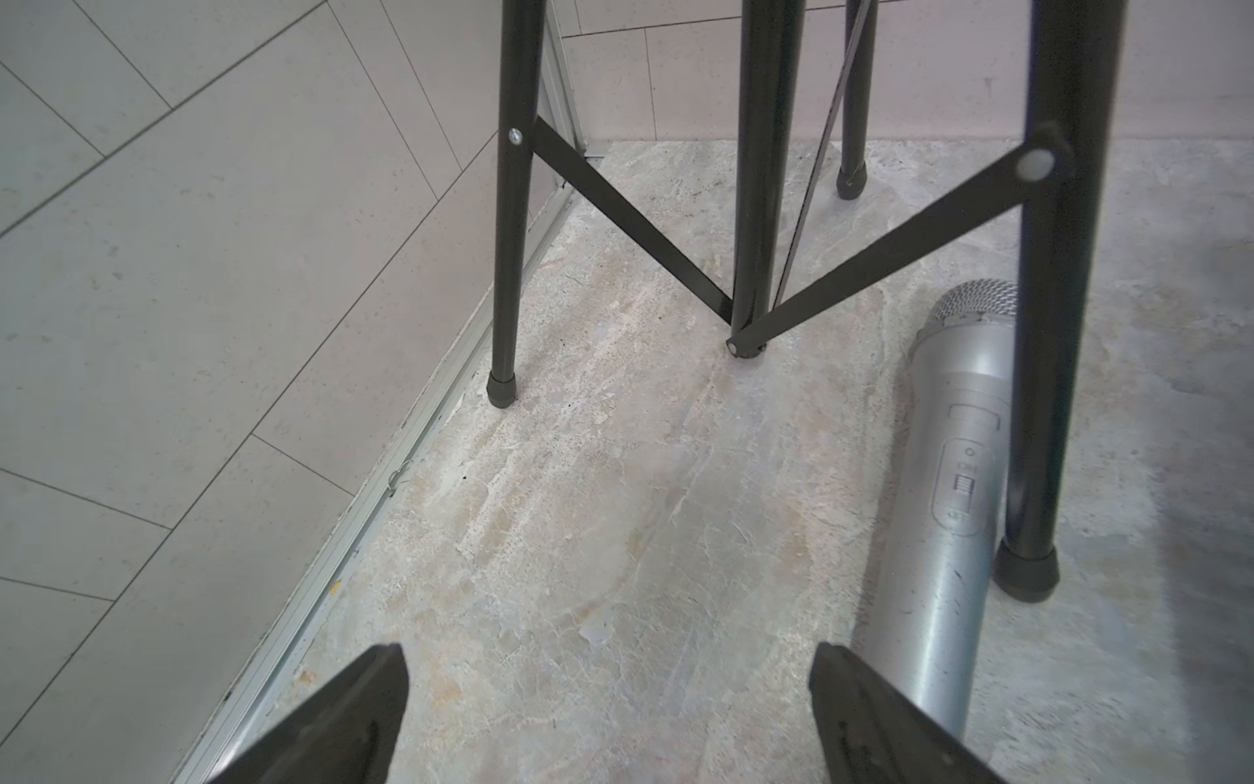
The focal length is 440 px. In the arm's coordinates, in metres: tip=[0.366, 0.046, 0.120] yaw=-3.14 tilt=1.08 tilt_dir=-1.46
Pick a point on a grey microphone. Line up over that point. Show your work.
Grey microphone: pixel (951, 475)
Where the gripper would land: (665, 691)
Gap right in the picture ~ 0.121 m
Gap up in the picture ~ 0.065 m
Picture right, in the arm's axes = (cos(yaw), sin(yaw)) = (cos(-3.14), sin(-3.14)) = (-1.000, -0.002)
Picture up, in the arm's axes = (-sin(yaw), cos(yaw)) = (0.002, -1.000)
Move = gap right * picture right + gap up * picture up = 0.121 * (-1.000, -0.002) + 0.065 * (0.002, -1.000) = (-0.121, -0.065) m
New position = tip + move = (0.366, 0.046) + (-0.121, -0.065) = (0.245, -0.019) m
Distance to move = sqrt((-0.121)**2 + (-0.065)**2) = 0.137 m
Lined up to begin with (within 0.02 m)? 0.137 >= 0.02, so no
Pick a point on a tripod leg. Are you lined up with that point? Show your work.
Tripod leg: pixel (1037, 408)
Where the gripper would land: (665, 691)
Gap right in the picture ~ 0.121 m
Gap up in the picture ~ 0.059 m
Picture right, in the arm's axes = (cos(yaw), sin(yaw)) = (cos(-3.14), sin(-3.14)) = (-1.000, -0.002)
Picture up, in the arm's axes = (-sin(yaw), cos(yaw)) = (0.002, -1.000)
Move = gap right * picture right + gap up * picture up = 0.121 * (-1.000, -0.002) + 0.059 * (0.002, -1.000) = (-0.121, -0.059) m
New position = tip + move = (0.366, 0.046) + (-0.121, -0.059) = (0.245, -0.013) m
Distance to move = sqrt((-0.121)**2 + (-0.059)**2) = 0.135 m
Lined up (within 0.02 m)? 0.135 >= 0.02, so no
